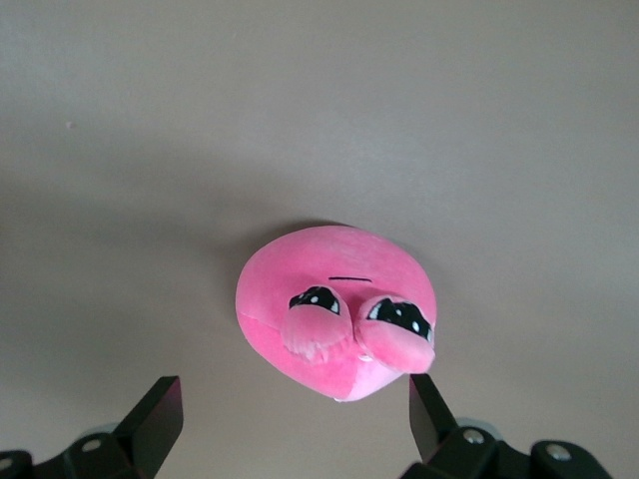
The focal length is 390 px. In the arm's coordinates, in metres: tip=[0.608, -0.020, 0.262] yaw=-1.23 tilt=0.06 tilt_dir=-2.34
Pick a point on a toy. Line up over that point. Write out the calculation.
Toy: pixel (335, 306)
Spot straight below the gripper: (300, 314)
Error right in the picture ~ 0.023 m
Error up in the picture ~ 0.002 m
Picture right, in the arm's axes = (cos(yaw), sin(yaw)) = (cos(-1.23), sin(-1.23)) = (0.334, -0.942)
Picture up, in the arm's axes = (-sin(yaw), cos(yaw)) = (0.942, 0.334)
Move = error right * picture right + error up * picture up = 0.023 * (0.334, -0.942) + 0.002 * (0.942, 0.334) = (0.010, -0.021) m
New position = tip + move = (0.608, -0.020) + (0.010, -0.021) = (0.618, -0.041) m
Length of the move = sqrt(0.010**2 + (-0.021)**2) = 0.023 m
Lined up already (within 0.02 m)? 0.023 >= 0.02, so no
